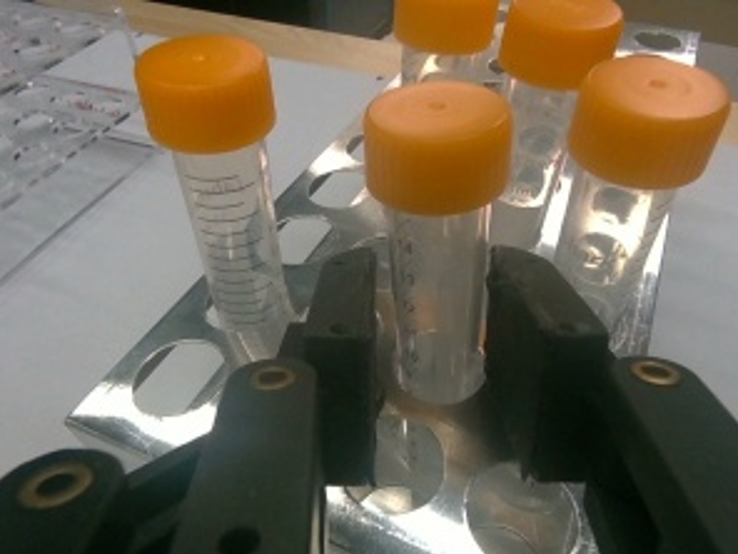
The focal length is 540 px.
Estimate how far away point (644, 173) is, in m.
0.079
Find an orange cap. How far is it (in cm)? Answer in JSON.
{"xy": [205, 86], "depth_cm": 8.0}
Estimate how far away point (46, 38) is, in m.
0.236
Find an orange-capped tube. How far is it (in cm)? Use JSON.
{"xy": [432, 178], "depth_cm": 6.5}
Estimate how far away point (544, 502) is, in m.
0.089
